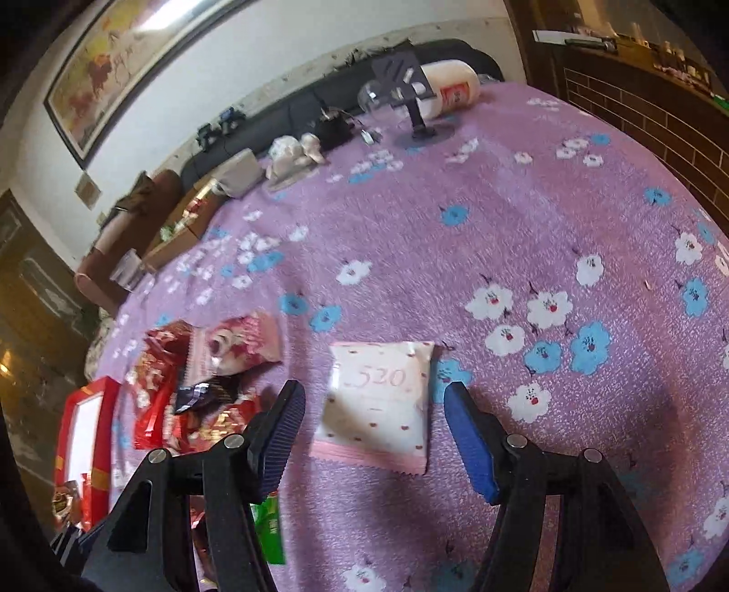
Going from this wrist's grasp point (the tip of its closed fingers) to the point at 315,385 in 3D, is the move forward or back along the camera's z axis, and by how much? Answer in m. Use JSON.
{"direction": "forward", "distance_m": 0.028}

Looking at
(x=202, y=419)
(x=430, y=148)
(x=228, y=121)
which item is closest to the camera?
(x=202, y=419)

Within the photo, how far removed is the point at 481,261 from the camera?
165mm

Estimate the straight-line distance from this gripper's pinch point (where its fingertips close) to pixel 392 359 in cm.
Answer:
1.7

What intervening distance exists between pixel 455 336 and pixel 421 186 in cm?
16.2

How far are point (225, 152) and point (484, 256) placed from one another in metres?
1.569

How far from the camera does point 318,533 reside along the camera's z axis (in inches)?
4.14

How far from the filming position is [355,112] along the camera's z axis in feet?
3.518

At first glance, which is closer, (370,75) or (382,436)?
(382,436)

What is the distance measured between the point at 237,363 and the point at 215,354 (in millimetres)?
18

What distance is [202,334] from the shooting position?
0.184 meters

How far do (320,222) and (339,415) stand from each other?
197mm

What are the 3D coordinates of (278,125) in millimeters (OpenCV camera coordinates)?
(-469, -946, 1115)

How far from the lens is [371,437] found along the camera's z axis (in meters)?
0.120

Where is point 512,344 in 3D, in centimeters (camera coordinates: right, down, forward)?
(7.1, 1.5, 12.8)

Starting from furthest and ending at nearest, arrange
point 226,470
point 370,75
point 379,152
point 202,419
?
point 370,75 > point 379,152 > point 202,419 > point 226,470

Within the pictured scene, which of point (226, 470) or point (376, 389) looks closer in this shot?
point (226, 470)

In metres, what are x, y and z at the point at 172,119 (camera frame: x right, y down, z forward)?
(-1.258, -1.235, 1.102)

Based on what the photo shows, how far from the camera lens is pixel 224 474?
0.059m

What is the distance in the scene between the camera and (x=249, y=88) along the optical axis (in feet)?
3.580

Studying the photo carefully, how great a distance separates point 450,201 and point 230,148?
148.9cm

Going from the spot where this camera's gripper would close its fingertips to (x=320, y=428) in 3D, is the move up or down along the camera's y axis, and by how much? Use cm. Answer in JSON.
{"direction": "down", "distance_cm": 1.9}

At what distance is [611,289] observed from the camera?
109mm

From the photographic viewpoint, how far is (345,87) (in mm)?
1013

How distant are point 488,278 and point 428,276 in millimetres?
38

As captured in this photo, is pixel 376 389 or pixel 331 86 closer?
pixel 376 389

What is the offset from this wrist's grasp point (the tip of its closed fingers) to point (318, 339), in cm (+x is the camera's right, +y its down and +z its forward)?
(-3.5, -2.0, 4.7)
